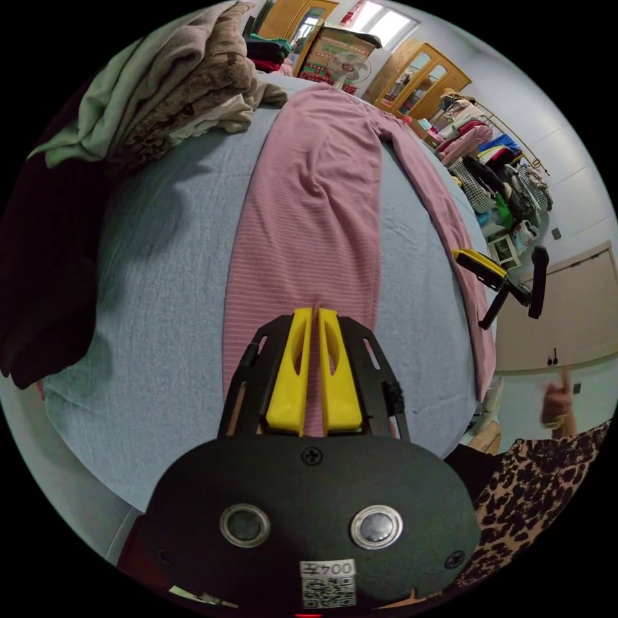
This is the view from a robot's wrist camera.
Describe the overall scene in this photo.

A fisheye view shows a room with clothing laid out on a light blue fabric-covered surface, and a stack of folded items and a dark cloth to the left. Behind it are wooden-framed doors or windows, a fan and a rack crowded with clothes. A second gripper and part of a person in leopard-print clothing appear on the right.

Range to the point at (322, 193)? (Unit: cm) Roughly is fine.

21 cm.

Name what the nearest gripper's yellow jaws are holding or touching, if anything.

Apparently the pink striped garment

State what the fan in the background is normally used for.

It is used to move air and keep people cool.

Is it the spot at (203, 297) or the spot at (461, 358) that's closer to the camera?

The spot at (203, 297).

